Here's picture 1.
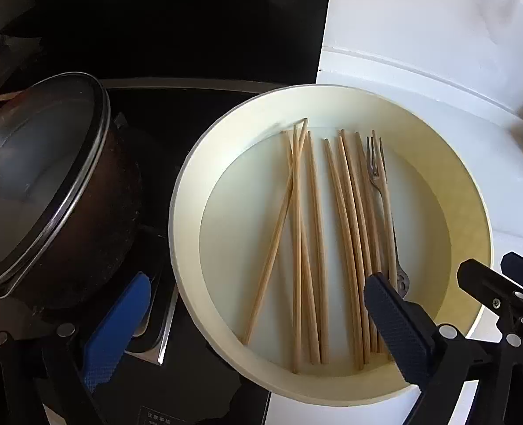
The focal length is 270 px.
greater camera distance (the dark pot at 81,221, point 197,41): Point 197,41
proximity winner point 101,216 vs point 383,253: Point 101,216
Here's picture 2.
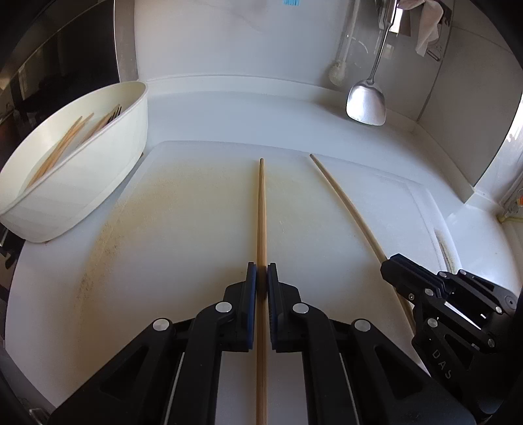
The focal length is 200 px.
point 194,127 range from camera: 26.0 centimetres
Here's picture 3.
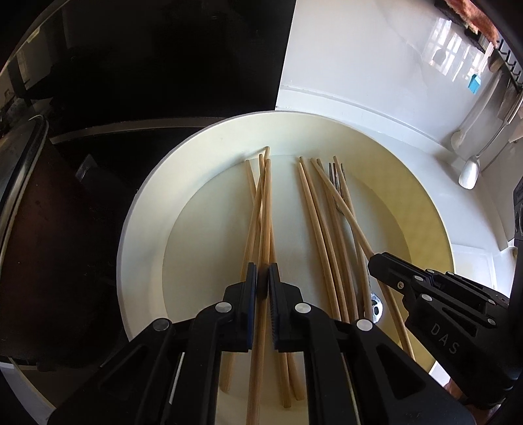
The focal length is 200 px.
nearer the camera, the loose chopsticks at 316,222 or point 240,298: Point 240,298
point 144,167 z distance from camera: 23.2 centimetres
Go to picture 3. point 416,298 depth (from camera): 8.0 centimetres
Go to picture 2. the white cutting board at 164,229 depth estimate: 14.6 centimetres
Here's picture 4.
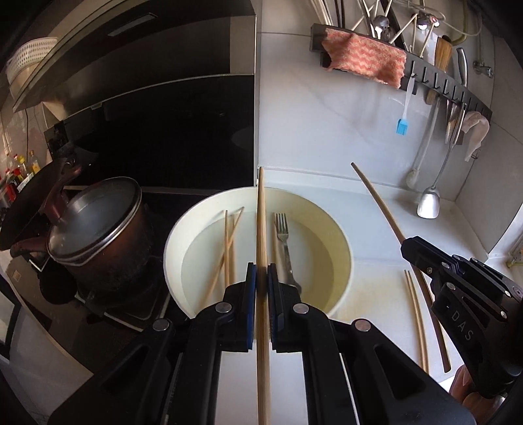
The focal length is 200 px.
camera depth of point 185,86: 32.9 centimetres
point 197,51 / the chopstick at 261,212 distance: 36.5 centimetres
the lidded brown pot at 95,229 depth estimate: 30.5 centimetres
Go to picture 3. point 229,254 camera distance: 16.8 centimetres
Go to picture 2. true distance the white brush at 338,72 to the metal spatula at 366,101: 9.5 centimetres
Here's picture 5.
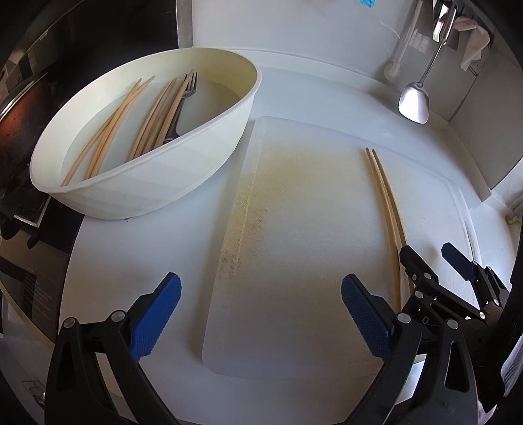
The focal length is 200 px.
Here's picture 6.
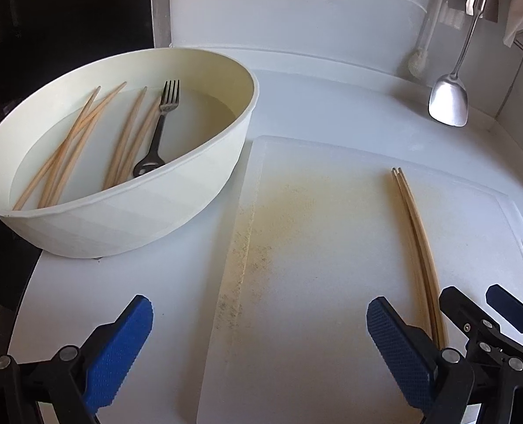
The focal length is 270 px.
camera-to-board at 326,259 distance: 18.7 centimetres
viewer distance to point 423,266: 18.6 centimetres
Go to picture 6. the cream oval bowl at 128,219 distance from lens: 14.5 centimetres
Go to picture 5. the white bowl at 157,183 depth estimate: 12.6 centimetres
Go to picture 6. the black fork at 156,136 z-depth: 24.0 centimetres
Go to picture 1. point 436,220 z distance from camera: 25.2 centimetres
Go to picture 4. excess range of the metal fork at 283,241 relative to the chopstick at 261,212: 20.5 centimetres
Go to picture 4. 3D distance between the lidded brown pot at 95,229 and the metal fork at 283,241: 38.5 centimetres
